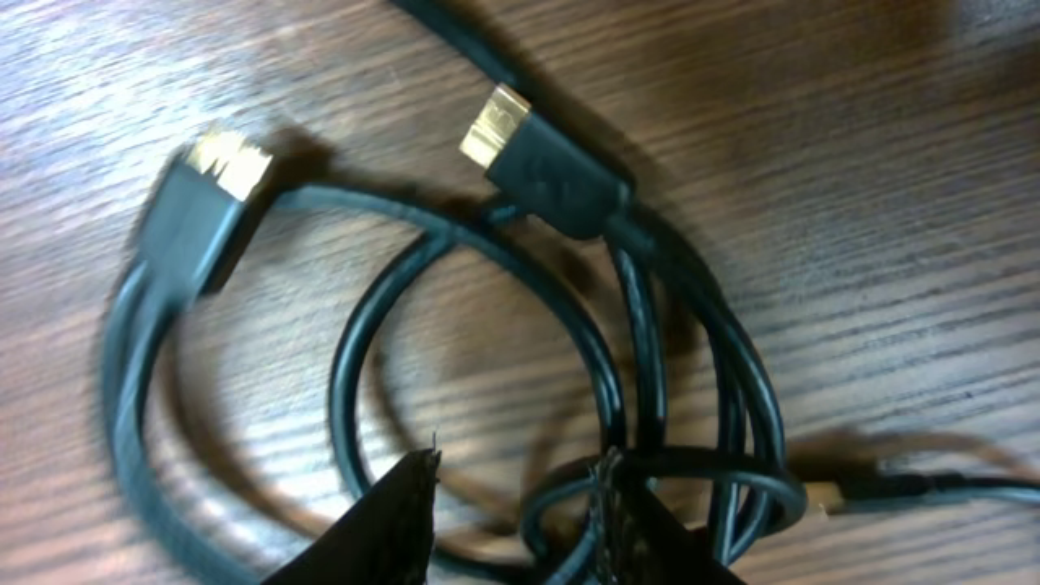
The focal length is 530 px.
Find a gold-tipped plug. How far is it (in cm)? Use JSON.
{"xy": [507, 108], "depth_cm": 9.3}
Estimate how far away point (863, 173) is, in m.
0.105
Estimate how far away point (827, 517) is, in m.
0.134
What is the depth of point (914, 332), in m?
0.117
